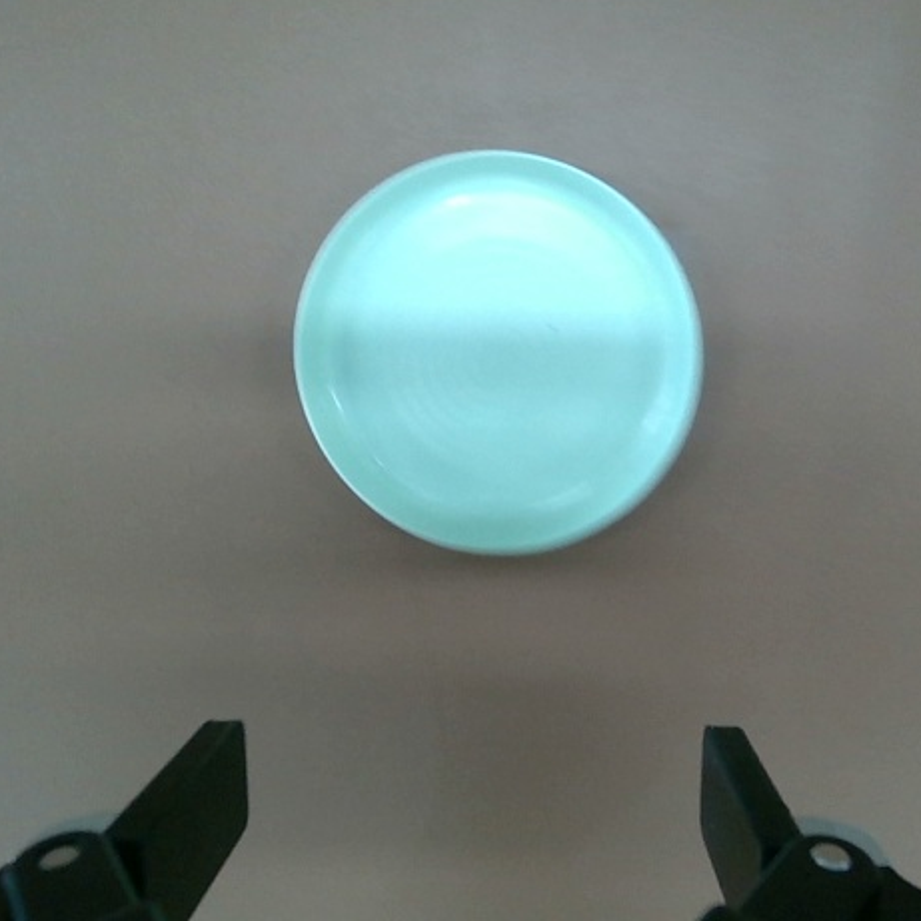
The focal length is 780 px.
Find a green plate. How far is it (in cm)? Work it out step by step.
Location: (498, 350)
Endpoints: (294, 353), (702, 353)
Size in pixels = 702 − 294 = 408 px
Real size ≈ 18.8 cm
Distance from the camera = focal length × real size ÷ size in pixels = 780 × 18.8 ÷ 408 = 35.9 cm
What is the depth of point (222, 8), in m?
0.334
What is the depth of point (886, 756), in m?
0.428
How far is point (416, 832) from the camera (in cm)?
44.0
